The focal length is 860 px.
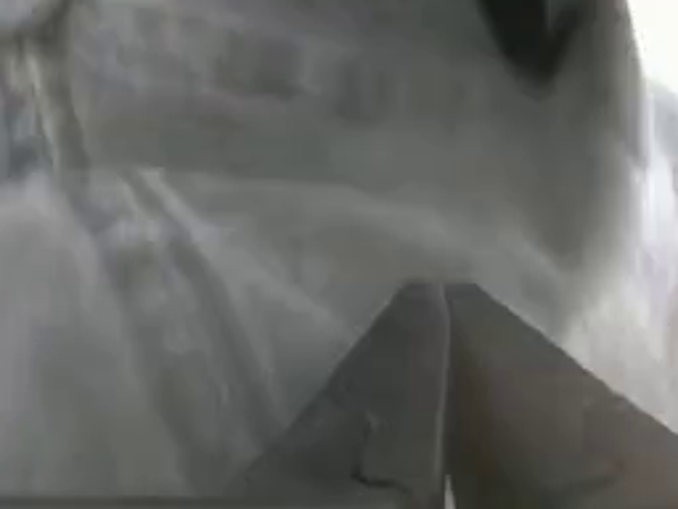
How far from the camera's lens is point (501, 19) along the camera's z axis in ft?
0.431

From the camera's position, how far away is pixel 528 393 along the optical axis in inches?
2.98

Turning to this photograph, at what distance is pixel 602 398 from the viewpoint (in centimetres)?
7.4

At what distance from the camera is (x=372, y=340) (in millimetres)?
86

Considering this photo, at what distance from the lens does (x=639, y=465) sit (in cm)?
6.4

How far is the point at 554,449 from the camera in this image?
2.63 inches

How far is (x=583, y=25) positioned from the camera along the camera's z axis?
0.133m
